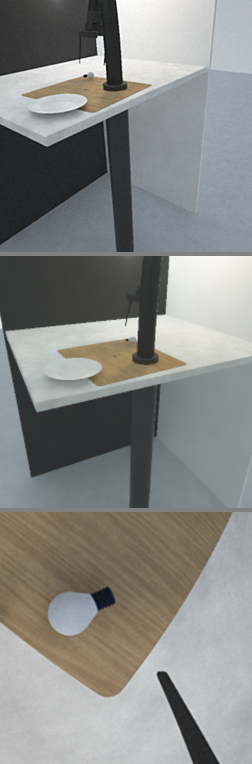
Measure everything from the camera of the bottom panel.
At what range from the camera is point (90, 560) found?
15.8cm

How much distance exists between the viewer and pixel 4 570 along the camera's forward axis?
13.9 centimetres

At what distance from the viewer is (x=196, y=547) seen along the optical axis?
185 mm

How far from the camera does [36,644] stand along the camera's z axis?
15.3 centimetres

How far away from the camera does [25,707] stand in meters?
0.16

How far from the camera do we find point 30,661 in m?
0.15

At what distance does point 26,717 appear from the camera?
0.16 m

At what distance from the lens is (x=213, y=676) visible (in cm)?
20.9
